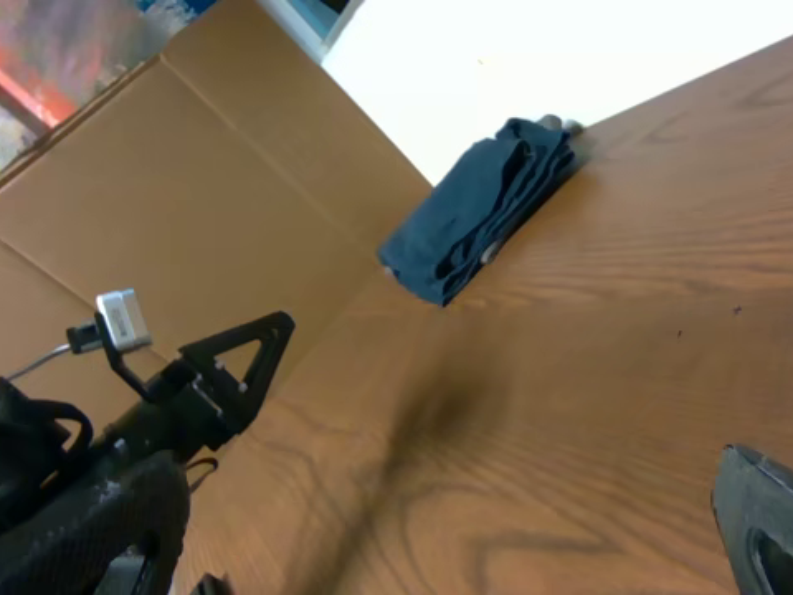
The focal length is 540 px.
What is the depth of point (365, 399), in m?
0.65
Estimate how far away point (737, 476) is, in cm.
8.7
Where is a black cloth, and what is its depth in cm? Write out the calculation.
Position in the image: (508, 174)
Edge pixels: (403, 285), (549, 129)
Apparent size = sqrt((549 - 403)**2 + (285 - 129)**2) = 214 px
Real size ~ 29.6 cm
Depth = focal length * real size / apparent size = 540 * 29.6 / 214 = 74.7 cm
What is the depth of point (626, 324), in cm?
39.4
